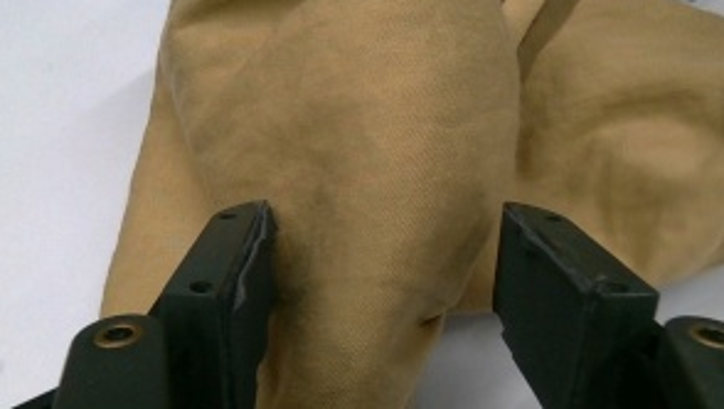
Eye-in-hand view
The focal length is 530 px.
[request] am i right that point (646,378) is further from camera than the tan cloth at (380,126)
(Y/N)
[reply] N
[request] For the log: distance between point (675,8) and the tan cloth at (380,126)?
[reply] Around 13.6cm.
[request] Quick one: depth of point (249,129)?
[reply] Point (249,129) sits about 10.5cm away.
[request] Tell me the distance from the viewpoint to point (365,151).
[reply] Depth: 9.9cm.
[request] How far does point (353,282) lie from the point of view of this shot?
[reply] Estimated at 8.7cm.
